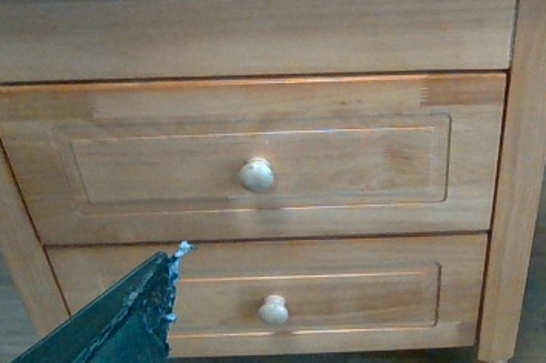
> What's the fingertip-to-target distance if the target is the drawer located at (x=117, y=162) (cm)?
41.6 centimetres
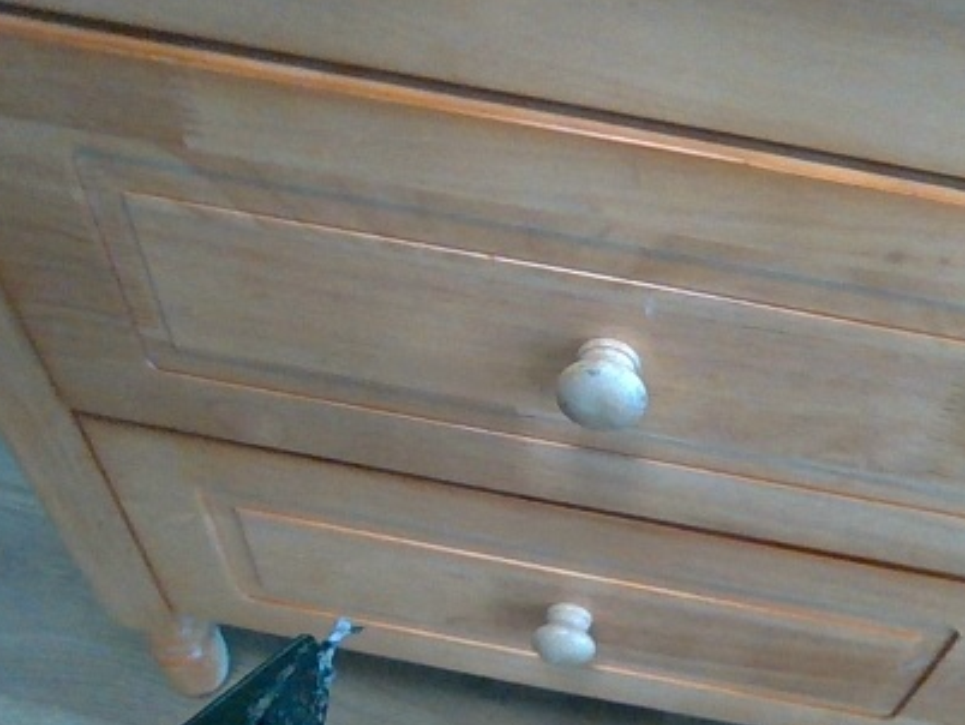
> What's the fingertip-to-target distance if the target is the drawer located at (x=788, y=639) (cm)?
29.0 centimetres
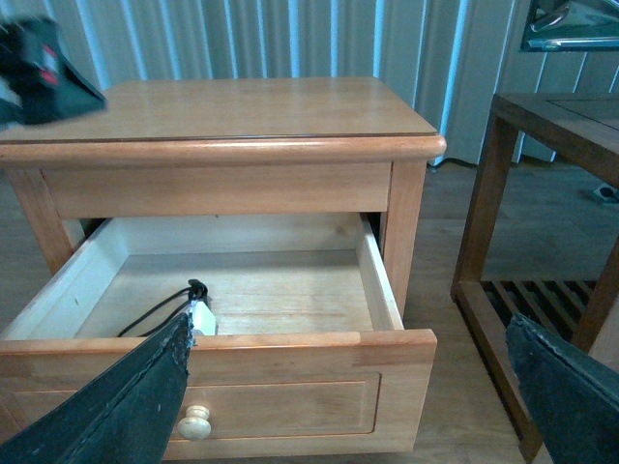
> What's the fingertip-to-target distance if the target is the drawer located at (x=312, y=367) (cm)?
20.4 centimetres
